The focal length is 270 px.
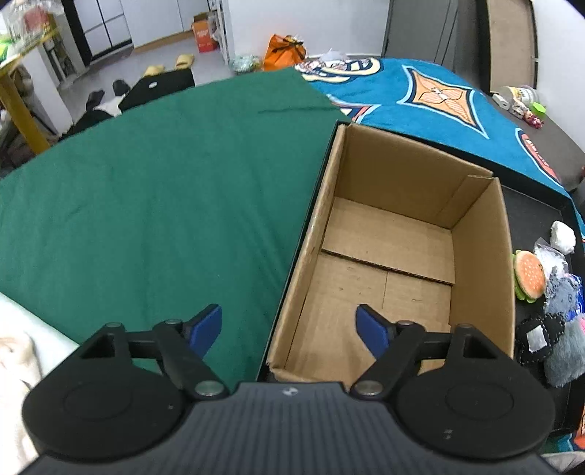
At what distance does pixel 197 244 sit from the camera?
0.275 meters

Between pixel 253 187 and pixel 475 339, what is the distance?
0.276 meters

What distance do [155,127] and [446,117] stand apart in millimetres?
496

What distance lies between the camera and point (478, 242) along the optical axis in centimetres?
19.1

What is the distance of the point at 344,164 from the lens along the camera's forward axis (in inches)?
9.27

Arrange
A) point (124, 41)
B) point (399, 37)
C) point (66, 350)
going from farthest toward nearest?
point (124, 41) → point (399, 37) → point (66, 350)

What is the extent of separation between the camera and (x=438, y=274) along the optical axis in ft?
0.746

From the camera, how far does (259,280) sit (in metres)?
0.252

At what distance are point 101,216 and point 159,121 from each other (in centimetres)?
19.8

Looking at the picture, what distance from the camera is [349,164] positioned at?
0.233 meters

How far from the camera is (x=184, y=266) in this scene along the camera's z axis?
263mm

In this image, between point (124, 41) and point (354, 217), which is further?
point (124, 41)

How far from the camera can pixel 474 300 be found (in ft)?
0.580

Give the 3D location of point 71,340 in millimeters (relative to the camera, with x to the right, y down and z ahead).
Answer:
(-221, 99, 198)

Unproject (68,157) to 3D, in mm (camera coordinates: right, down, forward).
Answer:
(-416, -162, 370)

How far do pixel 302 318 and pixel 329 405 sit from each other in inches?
6.40

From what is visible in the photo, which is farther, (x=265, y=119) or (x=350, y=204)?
(x=265, y=119)

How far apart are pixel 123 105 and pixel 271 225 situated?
0.992 m

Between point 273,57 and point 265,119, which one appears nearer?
point 265,119

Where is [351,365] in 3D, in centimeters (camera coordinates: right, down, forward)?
(5.0, 9.7, 19.7)

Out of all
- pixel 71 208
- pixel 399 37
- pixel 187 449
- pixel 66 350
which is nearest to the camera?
pixel 187 449

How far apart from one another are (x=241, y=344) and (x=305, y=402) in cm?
18.1

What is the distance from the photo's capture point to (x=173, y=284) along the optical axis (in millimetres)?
253
